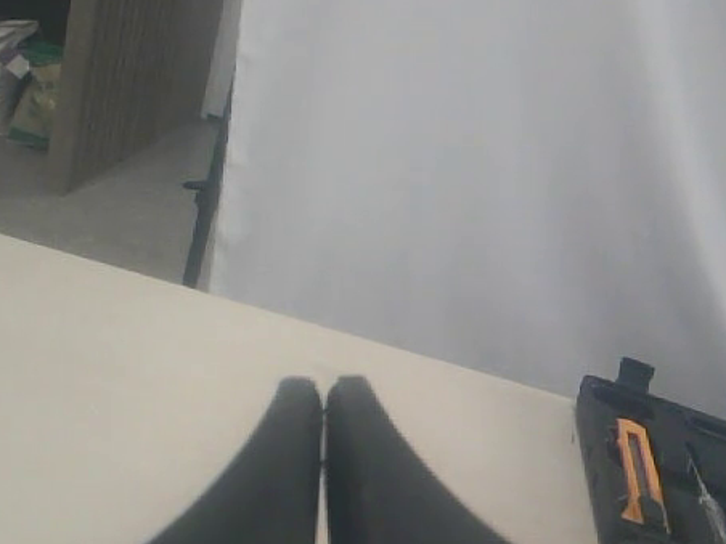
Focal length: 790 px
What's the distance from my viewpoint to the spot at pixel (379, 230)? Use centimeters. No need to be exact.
About 85 cm.

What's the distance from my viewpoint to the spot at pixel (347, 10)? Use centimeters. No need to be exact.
About 79 cm.

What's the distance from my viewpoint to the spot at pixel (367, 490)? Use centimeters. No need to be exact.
About 9 cm.

